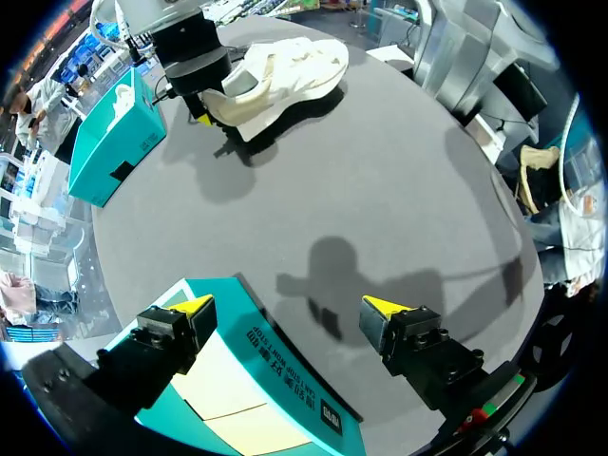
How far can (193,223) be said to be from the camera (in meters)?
0.335

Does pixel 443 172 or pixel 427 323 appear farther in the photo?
pixel 443 172

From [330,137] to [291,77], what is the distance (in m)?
0.134

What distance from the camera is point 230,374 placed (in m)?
0.267

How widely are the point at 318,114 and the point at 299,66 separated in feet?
0.375

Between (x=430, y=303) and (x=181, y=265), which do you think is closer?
(x=430, y=303)

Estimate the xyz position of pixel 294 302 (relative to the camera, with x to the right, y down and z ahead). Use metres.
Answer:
(-0.005, 0.114, 0.293)

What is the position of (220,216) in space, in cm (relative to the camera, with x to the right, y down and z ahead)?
(-13.4, -2.0, 33.3)

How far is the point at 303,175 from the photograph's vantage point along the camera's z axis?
33.4cm

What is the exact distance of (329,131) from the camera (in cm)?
34.9

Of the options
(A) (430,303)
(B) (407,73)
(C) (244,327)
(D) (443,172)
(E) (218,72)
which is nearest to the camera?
(E) (218,72)

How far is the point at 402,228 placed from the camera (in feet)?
0.986

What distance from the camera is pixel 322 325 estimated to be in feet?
0.926

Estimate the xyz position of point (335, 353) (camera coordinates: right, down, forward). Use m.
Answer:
(0.060, 0.200, 0.270)

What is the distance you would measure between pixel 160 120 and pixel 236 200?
35.9 cm

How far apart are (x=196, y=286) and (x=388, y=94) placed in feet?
1.708

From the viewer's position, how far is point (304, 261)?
305 mm

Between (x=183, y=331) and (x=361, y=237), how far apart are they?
11.10 inches

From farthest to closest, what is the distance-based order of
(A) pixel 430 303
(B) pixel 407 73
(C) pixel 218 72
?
(B) pixel 407 73 > (A) pixel 430 303 > (C) pixel 218 72

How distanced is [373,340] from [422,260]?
259 millimetres

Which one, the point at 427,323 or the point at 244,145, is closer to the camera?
the point at 427,323

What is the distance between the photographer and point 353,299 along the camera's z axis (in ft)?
0.939

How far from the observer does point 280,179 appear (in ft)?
1.103
